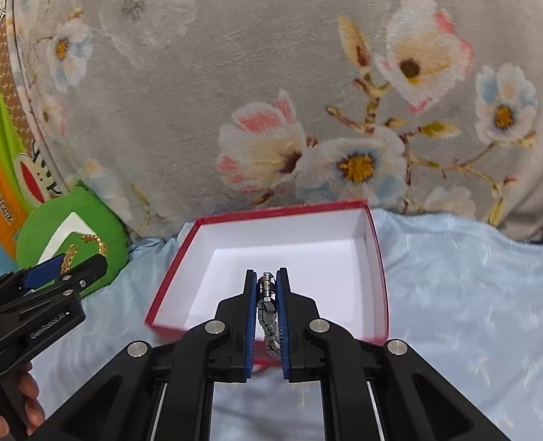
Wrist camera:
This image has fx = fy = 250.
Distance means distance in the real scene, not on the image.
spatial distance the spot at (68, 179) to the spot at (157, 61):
49 cm
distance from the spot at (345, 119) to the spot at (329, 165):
9 cm
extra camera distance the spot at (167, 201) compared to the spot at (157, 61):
22 cm
